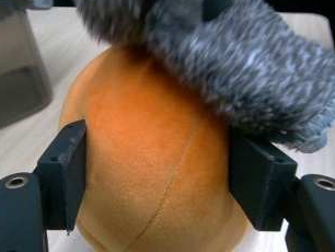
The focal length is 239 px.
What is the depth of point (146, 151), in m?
0.078
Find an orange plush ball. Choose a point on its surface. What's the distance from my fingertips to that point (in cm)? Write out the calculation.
Where the fingertips would meet: pixel (153, 136), depth ~ 11.4 cm
Orange plush ball: pixel (148, 153), depth ~ 7.8 cm
Forward = object depth - fingertip depth = 7.8 - 11.4 = -3.6 cm
Right of the fingertips ~ -0.5 cm
Down from the fingertips ~ 0.3 cm
Straight-line distance = sqrt(forward**2 + right**2 + down**2) = sqrt((-3.6)**2 + (-0.5)**2 + 0.3**2) = 3.6 cm
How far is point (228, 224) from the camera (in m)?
0.089
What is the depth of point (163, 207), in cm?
7.6
